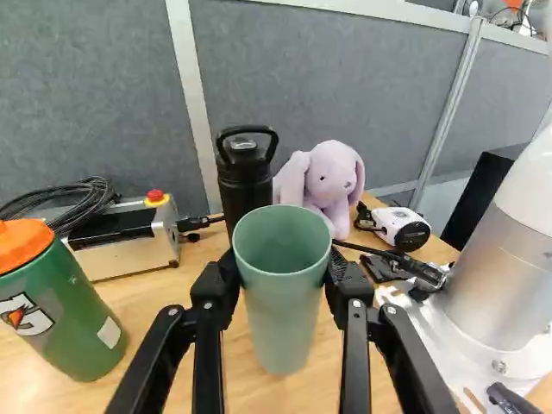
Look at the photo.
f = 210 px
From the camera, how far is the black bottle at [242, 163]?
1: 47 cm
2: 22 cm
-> 2
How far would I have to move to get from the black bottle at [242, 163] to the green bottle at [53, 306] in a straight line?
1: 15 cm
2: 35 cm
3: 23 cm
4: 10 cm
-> 3
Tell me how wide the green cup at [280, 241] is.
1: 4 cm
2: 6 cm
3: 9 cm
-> 2
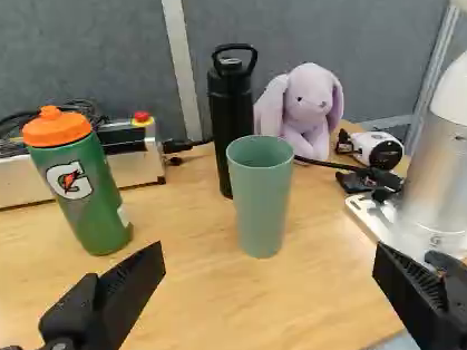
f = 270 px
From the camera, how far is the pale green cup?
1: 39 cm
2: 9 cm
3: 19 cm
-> 1
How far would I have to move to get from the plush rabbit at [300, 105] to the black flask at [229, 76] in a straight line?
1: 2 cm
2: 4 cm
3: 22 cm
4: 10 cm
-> 3
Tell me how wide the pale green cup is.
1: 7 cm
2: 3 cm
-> 1
